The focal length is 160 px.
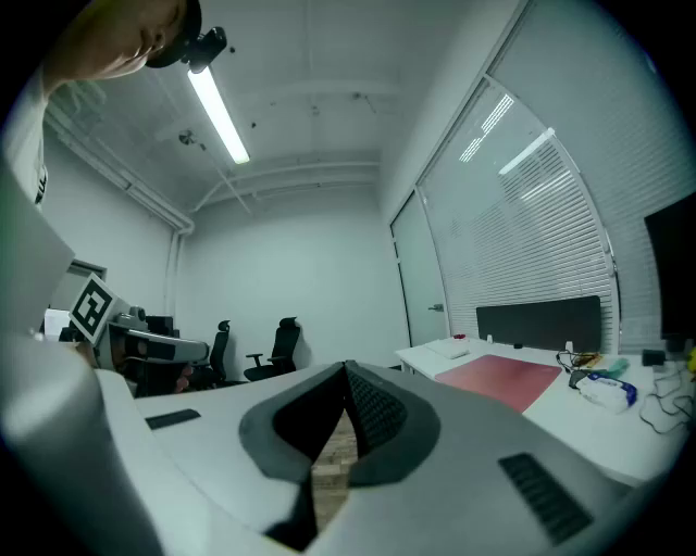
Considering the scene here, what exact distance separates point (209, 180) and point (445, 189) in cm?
341.0

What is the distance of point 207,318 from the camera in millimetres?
2102

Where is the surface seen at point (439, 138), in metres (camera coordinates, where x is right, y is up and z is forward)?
(0.752, 1.159, 0.985)

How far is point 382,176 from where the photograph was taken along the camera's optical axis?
2.296 metres

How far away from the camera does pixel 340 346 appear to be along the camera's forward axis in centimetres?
218.1

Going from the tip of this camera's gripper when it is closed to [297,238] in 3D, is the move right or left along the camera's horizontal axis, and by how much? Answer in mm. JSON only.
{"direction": "left", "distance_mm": 751}

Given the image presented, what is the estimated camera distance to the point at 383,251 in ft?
7.955

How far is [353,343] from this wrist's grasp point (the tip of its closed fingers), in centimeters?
224.8

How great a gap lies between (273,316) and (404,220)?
2187mm

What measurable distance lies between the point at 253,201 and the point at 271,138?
1.100 meters

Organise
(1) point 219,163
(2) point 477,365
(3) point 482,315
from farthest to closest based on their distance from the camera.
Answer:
1. (1) point 219,163
2. (3) point 482,315
3. (2) point 477,365

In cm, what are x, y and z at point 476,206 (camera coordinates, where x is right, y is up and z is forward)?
(86.6, 49.4, 88.1)

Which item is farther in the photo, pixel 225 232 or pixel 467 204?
pixel 225 232

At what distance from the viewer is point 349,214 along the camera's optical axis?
249.9 cm

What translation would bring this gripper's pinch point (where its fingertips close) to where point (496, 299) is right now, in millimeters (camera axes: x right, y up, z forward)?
(938, -65, 712)

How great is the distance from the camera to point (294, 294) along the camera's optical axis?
225.3 cm

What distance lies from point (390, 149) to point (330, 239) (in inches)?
61.26

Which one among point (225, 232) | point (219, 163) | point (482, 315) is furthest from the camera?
point (225, 232)

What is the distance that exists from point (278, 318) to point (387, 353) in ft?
5.307

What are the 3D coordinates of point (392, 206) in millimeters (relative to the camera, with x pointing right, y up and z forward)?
(621, 1028, 2141)

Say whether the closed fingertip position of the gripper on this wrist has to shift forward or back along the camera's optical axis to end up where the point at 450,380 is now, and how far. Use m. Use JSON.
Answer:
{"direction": "forward", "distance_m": 0.465}

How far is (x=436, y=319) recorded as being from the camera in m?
1.494

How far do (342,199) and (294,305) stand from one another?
6.047ft

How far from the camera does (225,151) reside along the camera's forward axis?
1.648 m

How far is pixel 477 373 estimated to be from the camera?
55.2cm

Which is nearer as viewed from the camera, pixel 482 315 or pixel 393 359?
pixel 482 315
